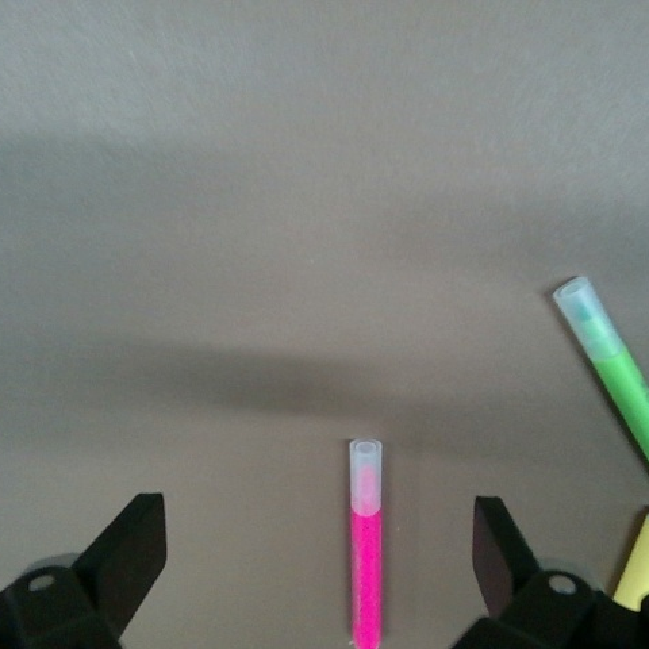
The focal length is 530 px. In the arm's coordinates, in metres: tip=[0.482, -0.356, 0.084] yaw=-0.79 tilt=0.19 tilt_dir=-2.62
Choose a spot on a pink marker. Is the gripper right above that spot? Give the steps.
Pink marker: at (367, 542)
Where the gripper would land: (340, 408)
Error right in the image ≈ 0.012 m
Error up in the image ≈ -0.073 m
Image right, in the arm's axes = (cos(yaw), sin(yaw)) = (cos(-0.79), sin(-0.79)) = (0.704, -0.710)
Image up, in the arm's axes = (-sin(yaw), cos(yaw)) = (0.710, 0.704)
Move = error right * image right + error up * image up = 0.012 * (0.704, -0.710) + (-0.073) * (0.710, 0.704) = (-0.043, -0.060) m
Goal = tip + move = (0.482, -0.356) + (-0.043, -0.060) = (0.439, -0.416) m
Distance to move = sqrt((-0.043)^2 + (-0.060)^2) = 0.074 m
Lined up (within 0.02 m)? 0.074 >= 0.02, so no
